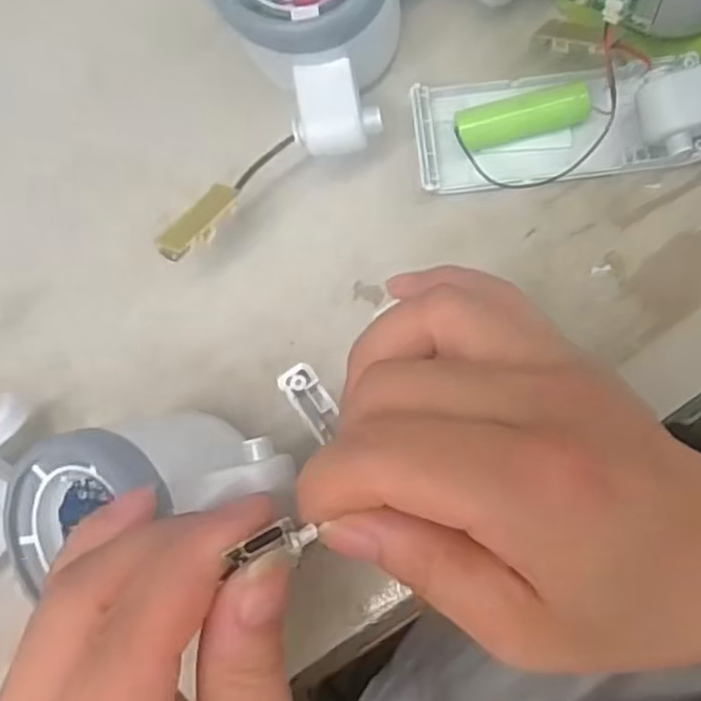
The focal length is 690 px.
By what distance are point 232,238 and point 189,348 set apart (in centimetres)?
4.3

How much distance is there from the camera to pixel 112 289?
27.6 centimetres

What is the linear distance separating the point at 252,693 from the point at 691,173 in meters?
0.22

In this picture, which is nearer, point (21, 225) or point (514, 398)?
point (514, 398)

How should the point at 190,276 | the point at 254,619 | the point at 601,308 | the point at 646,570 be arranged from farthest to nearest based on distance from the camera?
the point at 190,276 → the point at 601,308 → the point at 254,619 → the point at 646,570

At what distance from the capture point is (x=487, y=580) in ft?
0.48

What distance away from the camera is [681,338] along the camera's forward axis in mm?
237

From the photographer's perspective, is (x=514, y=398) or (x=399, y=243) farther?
(x=399, y=243)

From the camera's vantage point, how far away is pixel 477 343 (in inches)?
6.43

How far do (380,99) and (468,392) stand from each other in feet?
0.51

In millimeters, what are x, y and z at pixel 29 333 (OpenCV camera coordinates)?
(-113, -6, 279)

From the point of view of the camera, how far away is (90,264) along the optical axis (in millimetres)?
278

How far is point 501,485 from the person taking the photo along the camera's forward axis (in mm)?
128

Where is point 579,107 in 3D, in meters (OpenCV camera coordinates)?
(0.081, -0.086, 0.235)

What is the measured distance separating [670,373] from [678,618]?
0.12 m

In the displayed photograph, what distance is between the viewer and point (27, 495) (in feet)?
0.72

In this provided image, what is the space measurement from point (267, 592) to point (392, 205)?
0.15 metres

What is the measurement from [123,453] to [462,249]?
0.432 ft

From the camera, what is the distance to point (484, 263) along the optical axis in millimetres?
251

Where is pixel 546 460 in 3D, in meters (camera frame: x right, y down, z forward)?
(0.038, 0.021, 0.127)

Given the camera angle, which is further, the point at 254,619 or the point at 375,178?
the point at 375,178

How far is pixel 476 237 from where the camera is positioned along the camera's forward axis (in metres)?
0.25

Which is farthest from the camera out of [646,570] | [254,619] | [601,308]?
[601,308]
